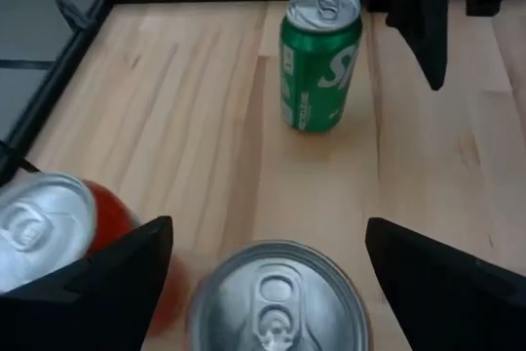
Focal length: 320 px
In the camera picture, the vertical way to aim at the green can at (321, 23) is up.
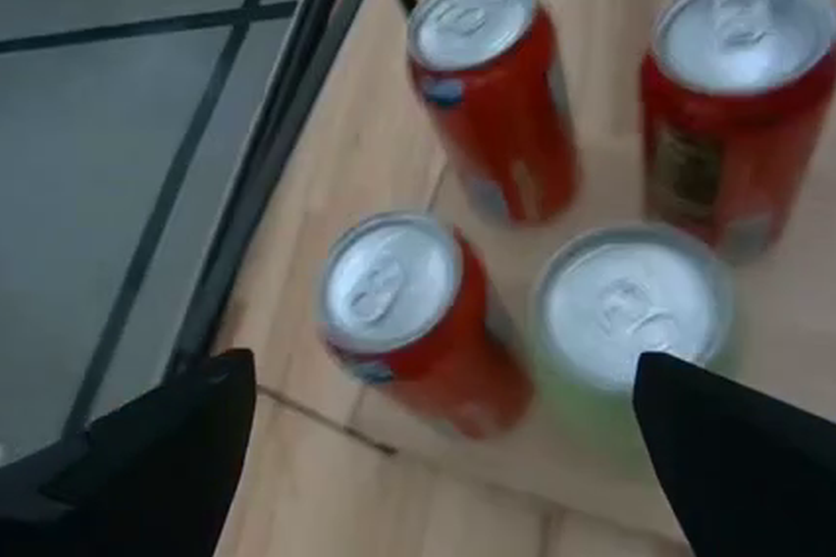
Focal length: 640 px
In the camera picture, the vertical way to aim at the red can at (483, 61) is up.
